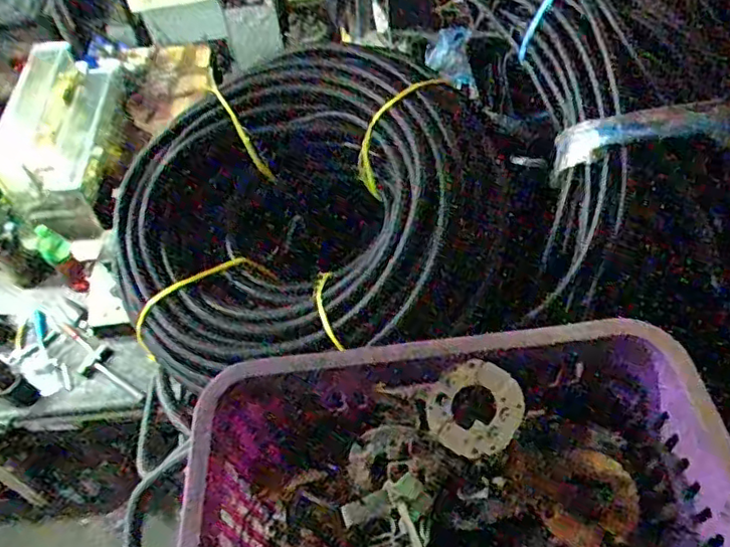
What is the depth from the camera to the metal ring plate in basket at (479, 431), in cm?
46.7
